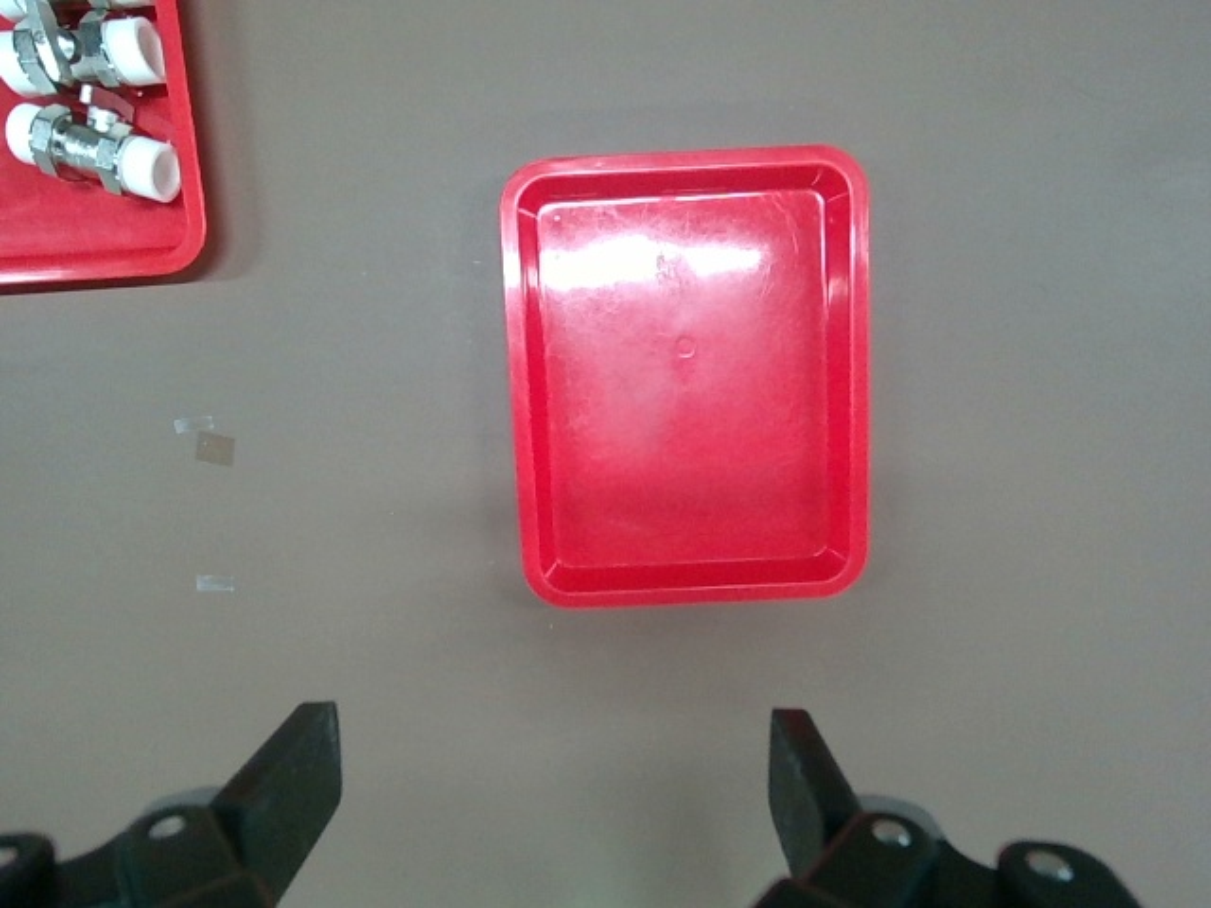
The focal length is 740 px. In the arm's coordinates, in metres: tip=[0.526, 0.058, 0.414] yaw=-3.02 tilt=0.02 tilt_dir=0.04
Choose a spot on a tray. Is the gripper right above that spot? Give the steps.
Tray: at (687, 292)
Spot straight below the gripper: (603, 473)
Offset right in the picture ≈ 0.065 m
Offset up in the picture ≈ 0.138 m
Picture right, in the arm's axes = (cos(yaw), sin(yaw)) = (cos(-3.02), sin(-3.02)) = (-0.993, -0.121)
Picture up, in the arm's axes = (-sin(yaw), cos(yaw)) = (0.121, -0.993)
Move = offset right × picture right + offset up × picture up = 0.065 × (-0.993, -0.121) + 0.138 × (0.121, -0.993) = (-0.048, -0.145) m
New position = tip + move = (0.526, 0.058) + (-0.048, -0.145) = (0.478, -0.087) m
Length of the move = √((-0.048)² + (-0.145)²) = 0.153 m
Lined up (within 0.02 m)? 0.153 ≥ 0.02, so no
